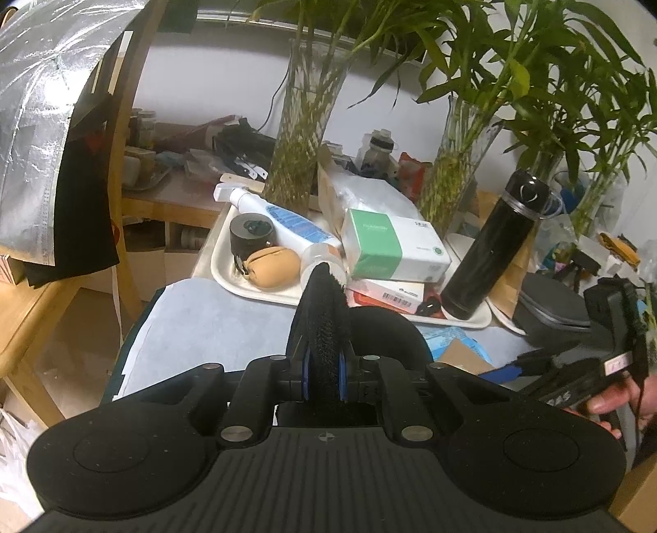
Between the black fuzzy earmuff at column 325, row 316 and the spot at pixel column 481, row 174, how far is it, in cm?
About 107.8 cm
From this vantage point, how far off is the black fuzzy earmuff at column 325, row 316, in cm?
About 13.4 cm
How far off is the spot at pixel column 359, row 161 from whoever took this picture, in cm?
About 82.0 cm
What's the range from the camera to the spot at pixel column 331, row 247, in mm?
About 375 mm
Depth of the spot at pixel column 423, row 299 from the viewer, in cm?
About 40.6 cm
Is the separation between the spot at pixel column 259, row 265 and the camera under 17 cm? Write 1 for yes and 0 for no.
0
